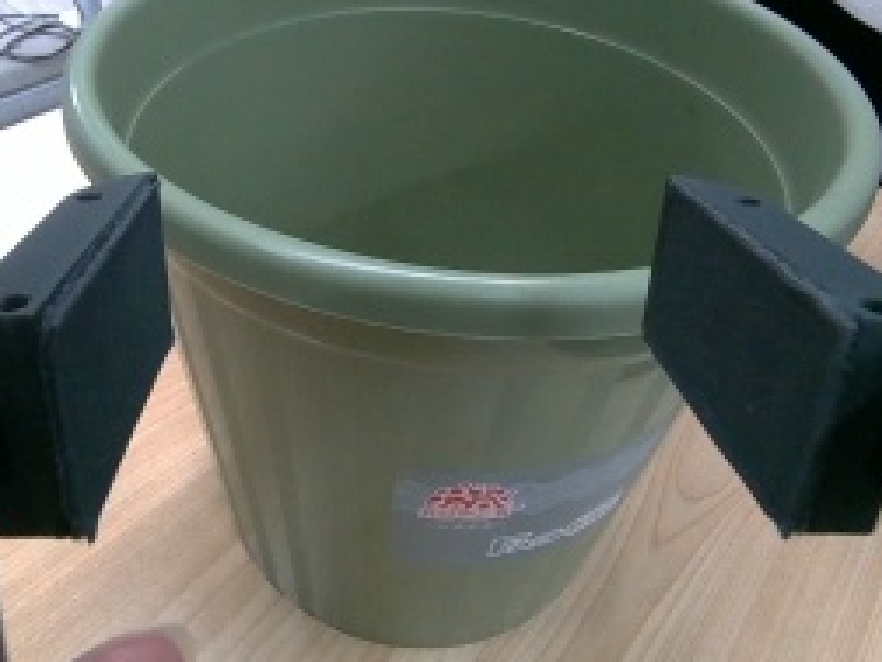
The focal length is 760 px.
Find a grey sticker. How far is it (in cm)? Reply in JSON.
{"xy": [474, 520], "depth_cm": 20.7}
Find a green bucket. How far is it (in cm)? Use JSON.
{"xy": [414, 99], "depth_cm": 32.5}
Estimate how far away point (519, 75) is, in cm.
31.2
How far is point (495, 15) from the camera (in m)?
0.307
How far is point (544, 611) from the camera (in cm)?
28.7
